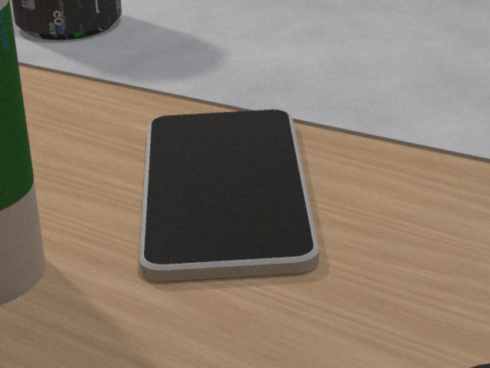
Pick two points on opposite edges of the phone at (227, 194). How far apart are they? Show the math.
Physical size: about 7.2 cm
Endpoints: (143, 200), (306, 190)
Size in pixels = sqrt((306 - 143)^2 + (200 - 190)^2) = 163 px
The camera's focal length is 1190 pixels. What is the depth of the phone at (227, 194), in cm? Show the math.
Distance = focal length * physical size / size in pixels = 1190 * 7.2 / 163 = 52.6 cm
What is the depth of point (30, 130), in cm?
61.8
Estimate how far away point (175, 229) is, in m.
0.501
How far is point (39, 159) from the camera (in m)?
0.587
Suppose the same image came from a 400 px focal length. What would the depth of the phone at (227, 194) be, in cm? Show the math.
Distance = focal length * physical size / size in pixels = 400 * 7.2 / 163 = 17.7 cm
